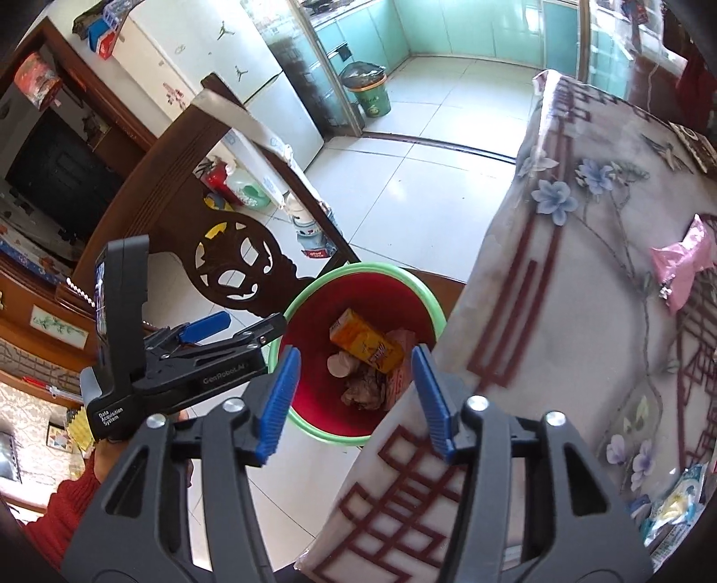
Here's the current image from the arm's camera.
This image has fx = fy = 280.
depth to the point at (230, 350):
6 in.
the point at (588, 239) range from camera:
8 in.
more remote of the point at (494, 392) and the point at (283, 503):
The point at (283, 503).
